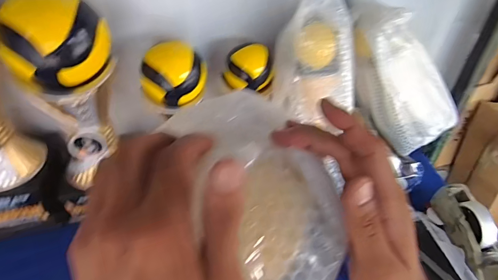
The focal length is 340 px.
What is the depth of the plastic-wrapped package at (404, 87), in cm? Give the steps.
Edges: (354, 0), (427, 145)
True size ≈ 36.3 cm
Size in pixels = √((427 − 354)² + (145 − 0)²) = 162 px
Depth = focal length × true size ÷ size in pixels = 340 × 36.3 ÷ 162 = 76.2 cm
